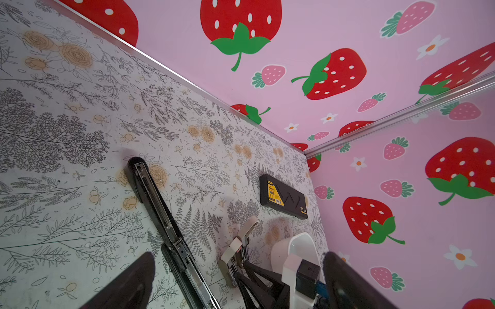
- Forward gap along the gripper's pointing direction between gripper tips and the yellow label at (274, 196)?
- 357 millimeters.
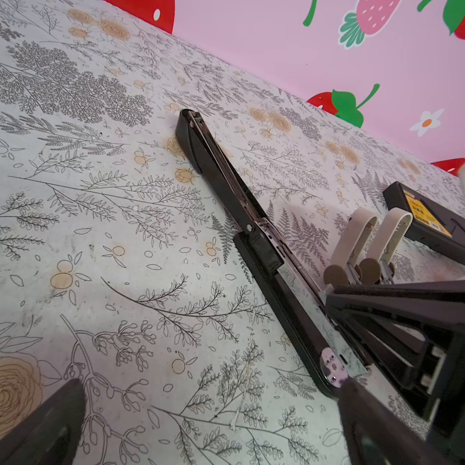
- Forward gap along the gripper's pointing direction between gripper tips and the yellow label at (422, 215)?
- 301 millimeters.
